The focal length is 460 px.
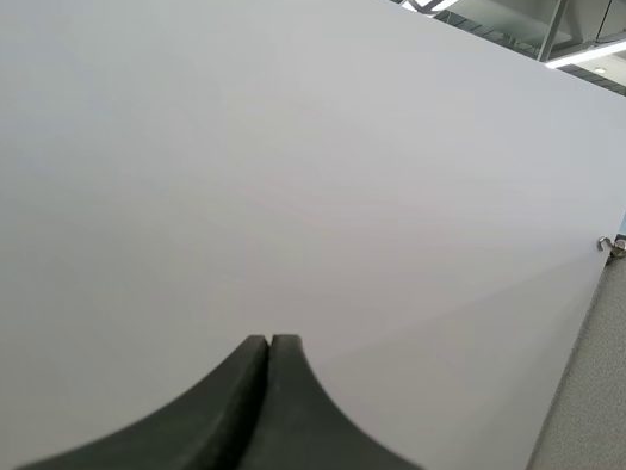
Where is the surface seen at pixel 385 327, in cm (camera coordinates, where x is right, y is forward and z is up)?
(7.7, 48.6, -9.7)

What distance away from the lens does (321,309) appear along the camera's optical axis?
0.470 meters

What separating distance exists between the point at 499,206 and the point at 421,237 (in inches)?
3.59

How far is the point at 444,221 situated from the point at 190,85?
11.00 inches

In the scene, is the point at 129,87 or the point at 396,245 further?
the point at 396,245

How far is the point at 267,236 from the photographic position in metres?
0.448

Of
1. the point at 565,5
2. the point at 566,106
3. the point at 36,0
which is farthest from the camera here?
the point at 565,5

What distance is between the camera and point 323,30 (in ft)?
1.384

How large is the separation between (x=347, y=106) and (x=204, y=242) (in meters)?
0.187

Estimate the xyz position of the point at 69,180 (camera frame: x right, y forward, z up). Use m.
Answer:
(-0.215, 0.412, 0.048)

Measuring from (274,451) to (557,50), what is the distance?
16.888 ft

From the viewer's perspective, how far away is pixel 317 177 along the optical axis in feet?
1.458

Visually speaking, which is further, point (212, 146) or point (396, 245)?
point (396, 245)

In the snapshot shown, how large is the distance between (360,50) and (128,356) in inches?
14.45

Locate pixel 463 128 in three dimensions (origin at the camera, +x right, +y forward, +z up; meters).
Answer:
(0.151, 0.459, 0.108)

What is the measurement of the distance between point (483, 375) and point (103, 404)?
0.404m

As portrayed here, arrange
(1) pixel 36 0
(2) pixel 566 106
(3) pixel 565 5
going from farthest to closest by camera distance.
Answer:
(3) pixel 565 5 > (2) pixel 566 106 > (1) pixel 36 0

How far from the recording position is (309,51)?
42.3 centimetres

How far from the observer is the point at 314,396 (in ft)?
0.272

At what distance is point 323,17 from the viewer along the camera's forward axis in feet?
1.378

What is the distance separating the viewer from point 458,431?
1.729 feet

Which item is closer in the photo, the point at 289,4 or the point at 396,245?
the point at 289,4

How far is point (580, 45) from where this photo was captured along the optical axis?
402.1 centimetres
